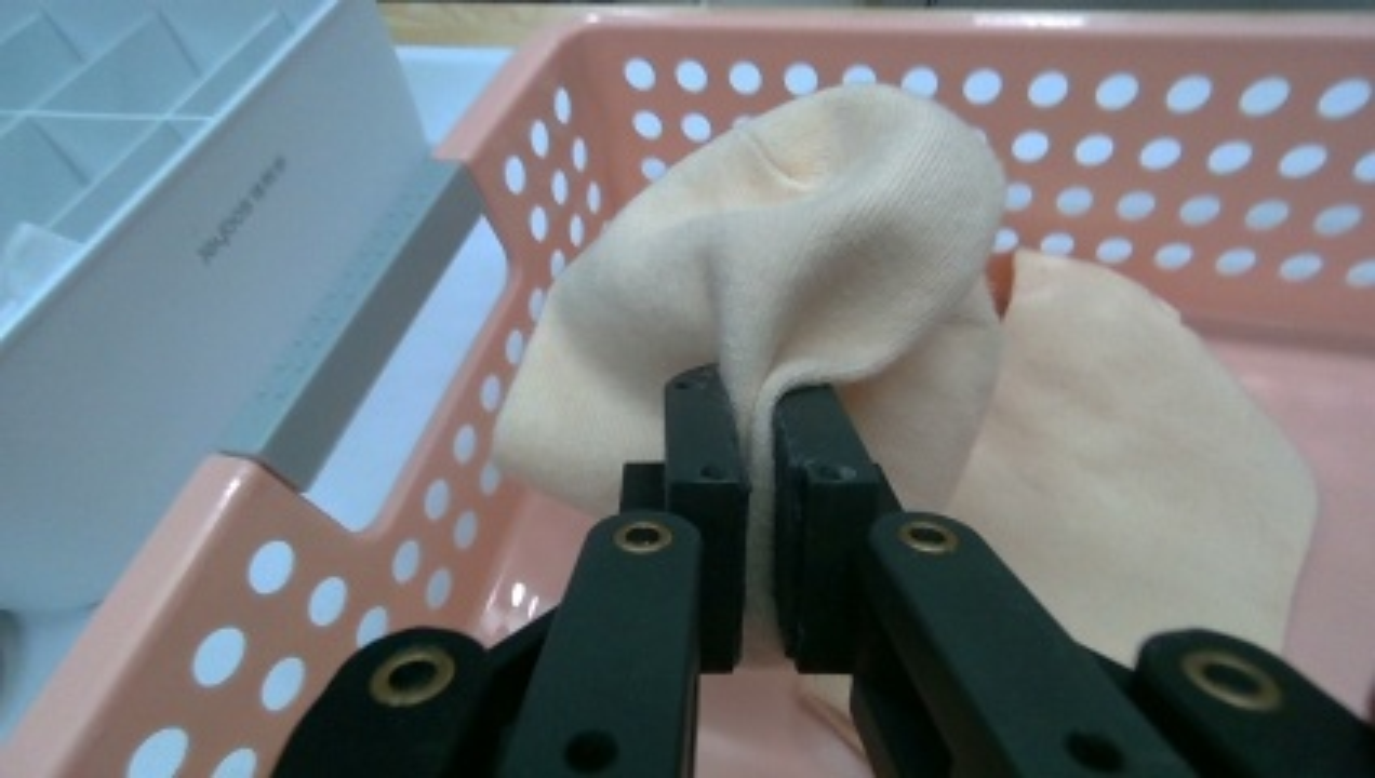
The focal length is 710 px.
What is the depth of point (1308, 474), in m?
0.173
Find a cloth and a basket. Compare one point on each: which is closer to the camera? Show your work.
Cloth: at (786, 267), depth ≈ 9.4 cm
Basket: at (1175, 128), depth ≈ 16.9 cm
Depths: 9.4 < 16.9
Answer: cloth
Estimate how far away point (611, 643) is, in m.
0.058
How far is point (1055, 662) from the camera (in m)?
0.055
